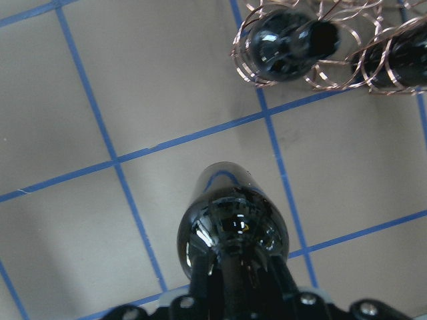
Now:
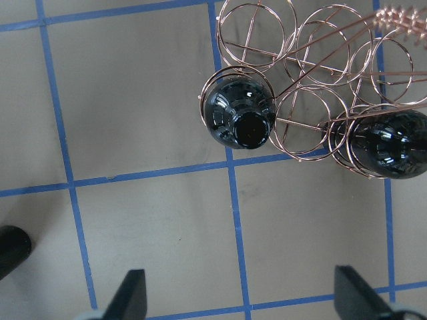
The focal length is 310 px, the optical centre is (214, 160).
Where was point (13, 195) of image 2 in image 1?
[61, 182]
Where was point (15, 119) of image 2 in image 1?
[48, 107]
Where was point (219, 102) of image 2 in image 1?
[264, 38]
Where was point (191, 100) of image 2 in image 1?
[217, 57]
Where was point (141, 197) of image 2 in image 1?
[185, 161]
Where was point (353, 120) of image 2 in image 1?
[390, 39]
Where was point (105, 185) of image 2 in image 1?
[148, 156]
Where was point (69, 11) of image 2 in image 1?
out of view
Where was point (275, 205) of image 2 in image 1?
[316, 146]
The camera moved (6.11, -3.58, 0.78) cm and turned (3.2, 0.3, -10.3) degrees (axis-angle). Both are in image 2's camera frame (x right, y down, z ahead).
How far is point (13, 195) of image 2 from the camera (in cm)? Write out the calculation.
Same point in image 1: (61, 182)
Lens distortion: small
Without the rotation = (61, 182) rotated by (-3.2, -0.3, 10.3) degrees = (55, 171)
Parallax in x = 55 − 13 = 42 px
Pixels from centre = 55 − 214 = -159 px
Depth = (focal length × move right − pixels from centre × move ahead) / parallax = (310 × 6.11 − (-159) × 0.78) / 42 = (1894.1 − (-124.02)) / 42 = 2018.12 / 42 = 48.1 cm
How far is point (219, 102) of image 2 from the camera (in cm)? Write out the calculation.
Same point in image 1: (264, 38)
Lens distortion: small
Without the rotation = (264, 38) rotated by (-3.2, -0.3, 10.3) degrees = (280, 68)
Parallax in x = 280 − 219 = 61 px
Pixels from centre = 280 − 214 = 66 px
Depth = (focal length × move right − pixels from centre × move ahead) / parallax = (310 × 6.11 − 66 × 0.78) / 61 = (1894.1 − 51.48) / 61 = 1842.62 / 61 = 30.2 cm
